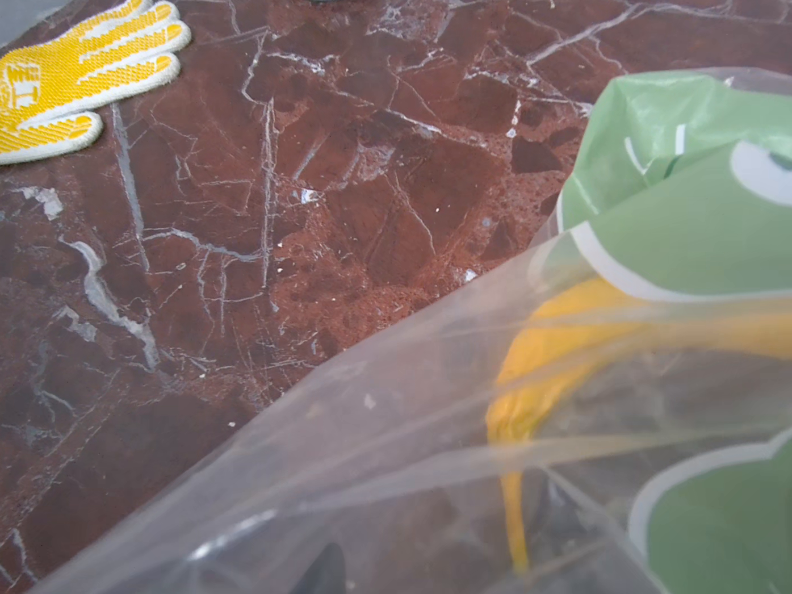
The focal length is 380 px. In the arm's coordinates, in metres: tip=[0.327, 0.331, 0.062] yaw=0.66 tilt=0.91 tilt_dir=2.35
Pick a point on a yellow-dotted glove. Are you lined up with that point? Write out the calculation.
Yellow-dotted glove: pixel (14, 118)
Where the gripper would land if lowered vertically: (462, 551)
Offset right in the image ~ -0.327 m
Offset up in the image ~ 0.260 m
Image right, in the arm's axes = (cos(yaw), sin(yaw)) = (cos(0.66), sin(0.66)) = (0.790, 0.613)
Image up, in the arm's axes = (-sin(yaw), cos(yaw)) = (-0.613, 0.790)
Move = offset right * image right + offset up * image up = -0.327 * (0.790, 0.613) + 0.260 * (-0.613, 0.790) = (-0.418, 0.005) m
Goal = tip + move = (0.327, 0.331) + (-0.418, 0.005) = (-0.091, 0.336) m
Length of the move = sqrt((-0.418)**2 + 0.005**2) = 0.418 m
Lined up (within 0.02 m)? 0.418 >= 0.02, so no
